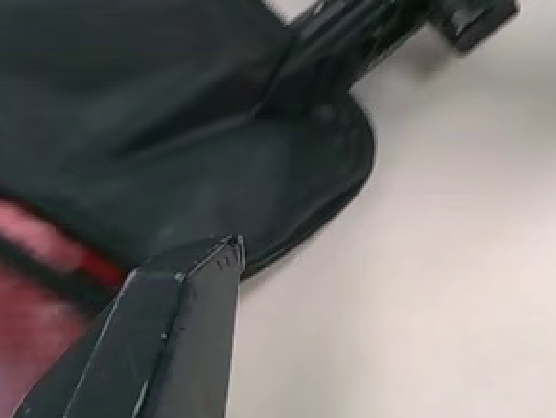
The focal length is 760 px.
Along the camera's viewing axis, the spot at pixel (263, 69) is 28.9 centimetres out.
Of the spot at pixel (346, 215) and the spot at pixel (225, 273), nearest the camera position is the spot at pixel (225, 273).
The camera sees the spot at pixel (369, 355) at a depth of 22.6 centimetres.
